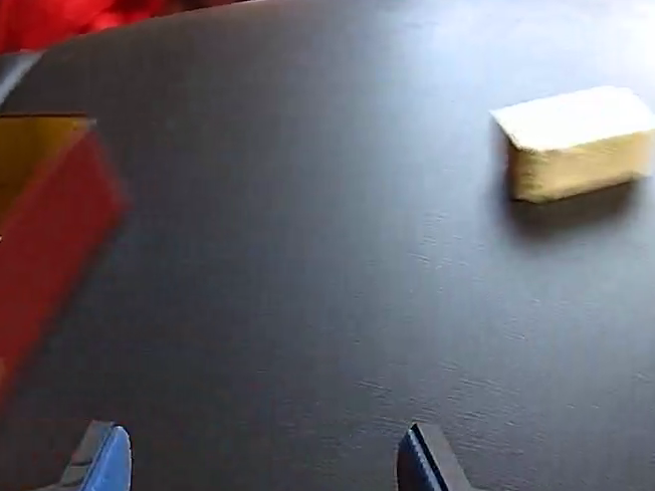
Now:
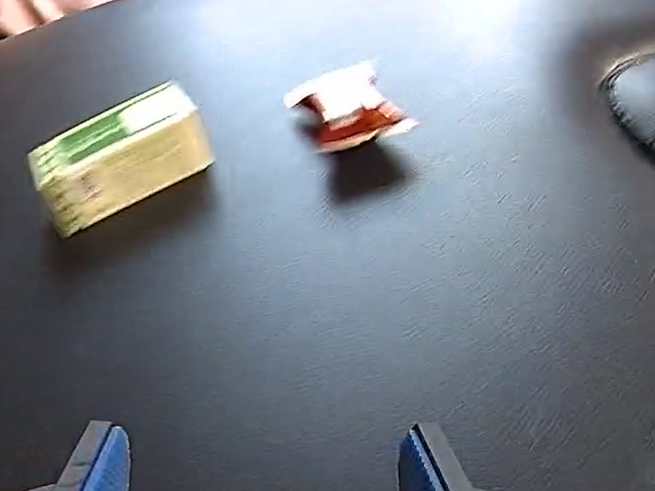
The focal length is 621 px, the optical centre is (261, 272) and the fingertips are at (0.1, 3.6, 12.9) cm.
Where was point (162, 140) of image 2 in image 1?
[630, 143]
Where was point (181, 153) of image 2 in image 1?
[630, 160]
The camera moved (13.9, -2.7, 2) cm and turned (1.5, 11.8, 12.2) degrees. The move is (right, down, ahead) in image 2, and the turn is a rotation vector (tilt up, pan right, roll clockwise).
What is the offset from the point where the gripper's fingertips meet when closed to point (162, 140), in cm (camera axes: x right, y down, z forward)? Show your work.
Same point in image 1: (630, 143)
Lens distortion: too large to triangulate
Estimated depth ≈ 25.2 cm
Right of the camera ≈ -4.1 cm
Down from the camera ≈ -5.5 cm
Offset = (right, down, depth) - fingertips = (-4.1, -5.5, 25.2) - (0.1, 3.6, 12.9) = (-4.2, -9.1, 12.3) cm
If I closed now, would that point be between the fingertips? no
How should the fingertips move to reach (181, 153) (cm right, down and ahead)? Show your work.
Same point in image 1: (630, 160)
Lens distortion: too large to triangulate
Estimated depth ≈ 26.0 cm
Right of the camera = (x - centre x) * depth / focal length = (181 - 261) * 26.0 / 621 = -3.3 cm
Down from the camera = (y - centre y) * depth / focal length = (153 - 272) * 26.0 / 621 = -5.0 cm
Offset = (right, down, depth) - fingertips = (-3.3, -5.0, 26.0) - (0.1, 3.6, 12.9) = (-3.4, -8.6, 13.1) cm
If I closed now, would that point be between the fingertips? no
